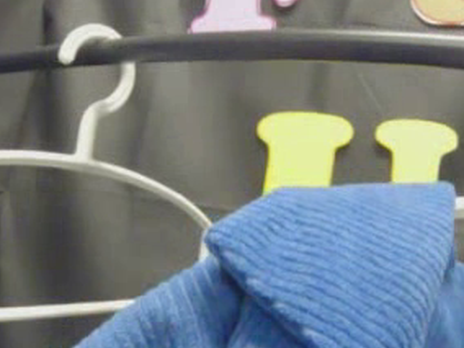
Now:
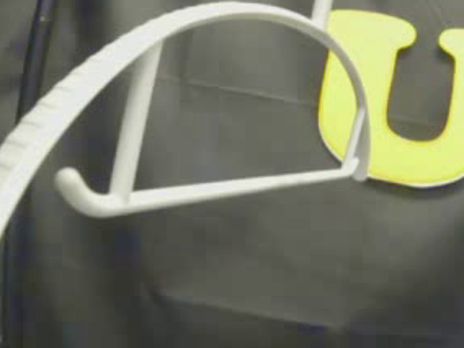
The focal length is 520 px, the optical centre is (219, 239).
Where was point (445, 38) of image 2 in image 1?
[382, 131]
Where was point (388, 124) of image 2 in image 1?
hidden
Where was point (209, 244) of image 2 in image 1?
out of view
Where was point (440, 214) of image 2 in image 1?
hidden
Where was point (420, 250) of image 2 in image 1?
out of view
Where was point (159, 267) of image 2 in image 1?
out of view
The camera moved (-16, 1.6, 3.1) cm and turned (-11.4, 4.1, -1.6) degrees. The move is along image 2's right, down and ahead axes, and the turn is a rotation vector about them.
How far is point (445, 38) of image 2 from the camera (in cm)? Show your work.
Match in image 1: (382, 131)
Lens distortion: too large to triangulate
Depth ≈ 78.5 cm
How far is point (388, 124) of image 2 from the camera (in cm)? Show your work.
Match in image 1: hidden, so can't triangulate
Depth ≈ 85.0 cm
